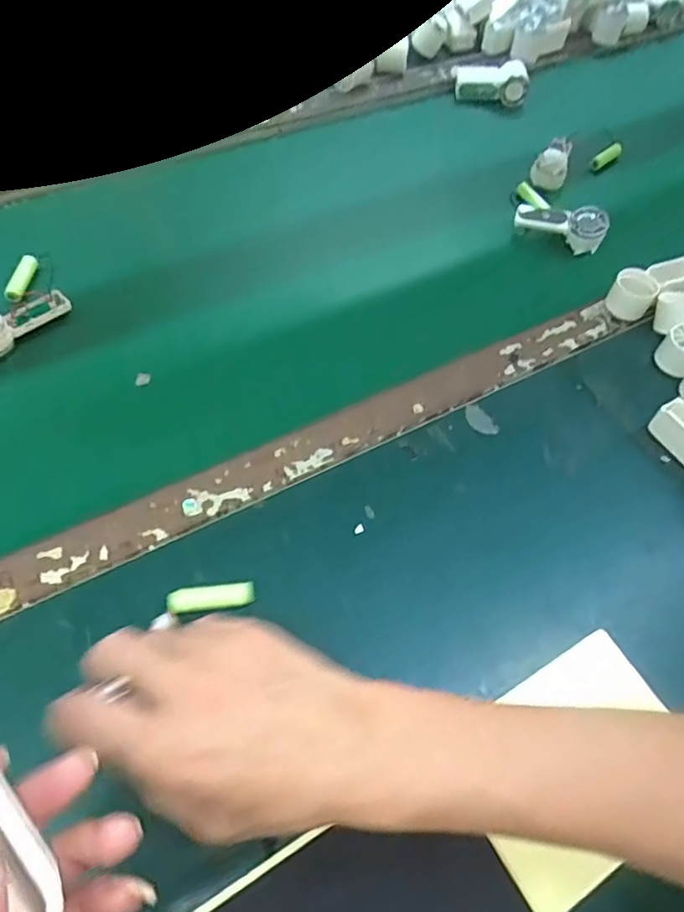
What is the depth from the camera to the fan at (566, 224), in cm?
67.5
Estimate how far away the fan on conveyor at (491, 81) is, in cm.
85.3
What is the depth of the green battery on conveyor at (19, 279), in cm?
58.3
